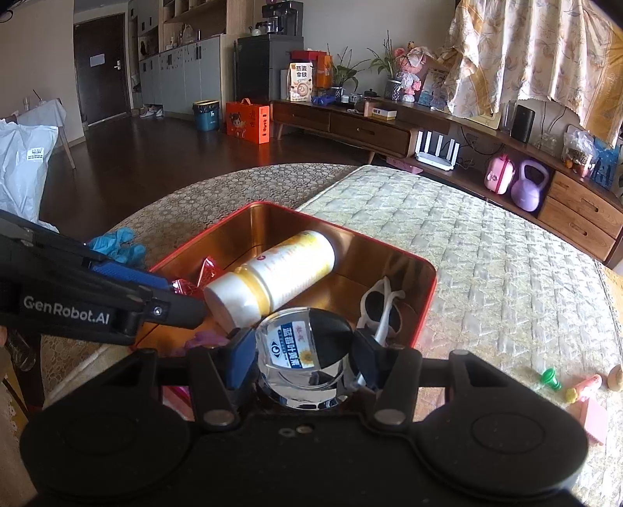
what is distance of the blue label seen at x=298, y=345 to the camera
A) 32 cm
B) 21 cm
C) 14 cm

C)

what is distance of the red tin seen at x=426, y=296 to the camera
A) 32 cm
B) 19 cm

B)

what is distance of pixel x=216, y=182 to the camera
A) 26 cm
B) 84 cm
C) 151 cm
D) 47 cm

D)

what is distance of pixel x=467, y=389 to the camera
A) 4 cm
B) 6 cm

B)

